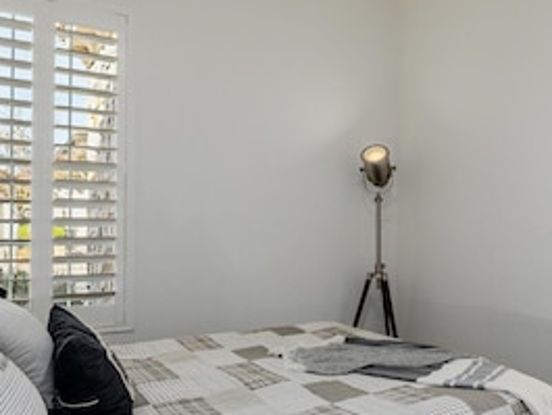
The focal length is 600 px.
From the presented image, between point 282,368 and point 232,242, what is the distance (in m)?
1.48

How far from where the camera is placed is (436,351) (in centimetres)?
237

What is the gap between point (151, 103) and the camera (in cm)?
352

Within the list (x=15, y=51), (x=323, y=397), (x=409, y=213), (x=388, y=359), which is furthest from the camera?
(x=409, y=213)

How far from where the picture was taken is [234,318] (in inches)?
146

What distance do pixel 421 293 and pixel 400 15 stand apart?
6.66 feet

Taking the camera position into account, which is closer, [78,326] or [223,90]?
[78,326]

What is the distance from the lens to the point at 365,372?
2166mm

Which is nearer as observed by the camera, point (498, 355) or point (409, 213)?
point (498, 355)

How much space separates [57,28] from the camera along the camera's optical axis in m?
3.34

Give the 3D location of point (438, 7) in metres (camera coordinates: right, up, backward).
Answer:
(1.11, 1.35, -3.96)

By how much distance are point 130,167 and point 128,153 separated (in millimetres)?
80

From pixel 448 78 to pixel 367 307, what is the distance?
168 cm

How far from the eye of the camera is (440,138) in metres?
3.91

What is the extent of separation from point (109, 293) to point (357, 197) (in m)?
1.74

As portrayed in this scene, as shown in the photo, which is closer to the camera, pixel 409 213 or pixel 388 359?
pixel 388 359

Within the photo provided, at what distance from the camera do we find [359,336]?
275cm

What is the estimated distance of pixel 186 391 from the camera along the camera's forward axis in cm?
206

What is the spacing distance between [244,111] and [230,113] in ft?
0.33

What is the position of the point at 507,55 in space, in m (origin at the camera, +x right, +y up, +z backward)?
(1.37, 0.90, -3.38)

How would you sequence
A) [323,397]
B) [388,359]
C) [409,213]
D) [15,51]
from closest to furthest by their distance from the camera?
[323,397]
[388,359]
[15,51]
[409,213]

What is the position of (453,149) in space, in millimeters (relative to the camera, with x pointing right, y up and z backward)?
(1175, 382, -3799)

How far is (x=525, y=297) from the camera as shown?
319cm
